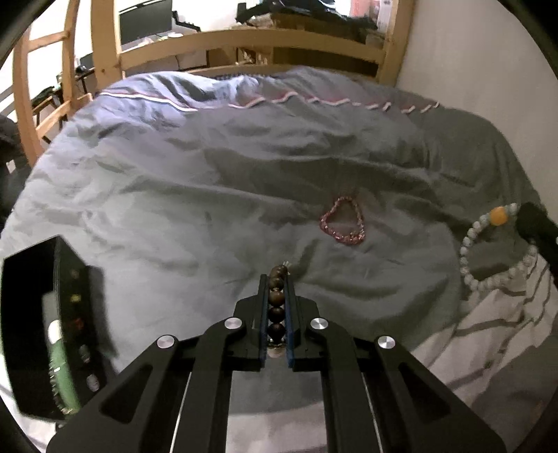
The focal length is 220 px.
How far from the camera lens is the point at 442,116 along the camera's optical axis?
16.57 inches

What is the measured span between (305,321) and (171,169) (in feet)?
0.82

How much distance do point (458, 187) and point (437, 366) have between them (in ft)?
1.06

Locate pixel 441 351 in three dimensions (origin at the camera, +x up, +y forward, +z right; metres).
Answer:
(-0.110, 0.130, 0.151)

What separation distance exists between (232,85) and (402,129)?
1.343ft

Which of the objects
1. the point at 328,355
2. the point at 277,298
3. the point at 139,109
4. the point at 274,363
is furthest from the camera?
the point at 139,109

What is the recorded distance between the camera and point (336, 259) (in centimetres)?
21.4

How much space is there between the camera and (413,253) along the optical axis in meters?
0.22

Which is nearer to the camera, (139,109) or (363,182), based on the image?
(363,182)

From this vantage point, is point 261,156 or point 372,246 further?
point 261,156

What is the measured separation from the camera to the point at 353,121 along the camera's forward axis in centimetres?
37.1

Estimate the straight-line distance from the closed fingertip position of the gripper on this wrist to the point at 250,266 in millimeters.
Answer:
76

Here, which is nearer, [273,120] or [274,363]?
[274,363]

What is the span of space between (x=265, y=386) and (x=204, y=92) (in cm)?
52.5

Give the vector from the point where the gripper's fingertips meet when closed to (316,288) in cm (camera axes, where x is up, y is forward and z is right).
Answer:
(-1.9, 6.6, 3.7)

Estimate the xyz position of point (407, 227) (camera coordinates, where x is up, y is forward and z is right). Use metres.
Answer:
(0.005, 0.234, 0.163)

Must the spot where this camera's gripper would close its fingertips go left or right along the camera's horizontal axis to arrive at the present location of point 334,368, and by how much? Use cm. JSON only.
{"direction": "right", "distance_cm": 1.8}

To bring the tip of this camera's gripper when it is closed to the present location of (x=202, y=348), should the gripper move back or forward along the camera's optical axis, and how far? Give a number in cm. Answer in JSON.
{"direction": "back", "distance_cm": 6.7}

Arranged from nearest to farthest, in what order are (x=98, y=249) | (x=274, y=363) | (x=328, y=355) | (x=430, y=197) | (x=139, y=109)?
1. (x=328, y=355)
2. (x=274, y=363)
3. (x=98, y=249)
4. (x=430, y=197)
5. (x=139, y=109)

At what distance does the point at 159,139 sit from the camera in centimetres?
30.0

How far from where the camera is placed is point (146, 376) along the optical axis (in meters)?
0.05

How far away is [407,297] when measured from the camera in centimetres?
17.8

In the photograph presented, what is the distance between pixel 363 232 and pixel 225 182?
0.571 feet

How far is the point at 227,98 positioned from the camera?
41.5 cm

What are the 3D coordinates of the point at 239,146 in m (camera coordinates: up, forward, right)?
(0.111, 0.264, -0.048)

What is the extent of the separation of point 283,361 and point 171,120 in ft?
1.37

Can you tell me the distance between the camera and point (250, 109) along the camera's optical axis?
1.227ft
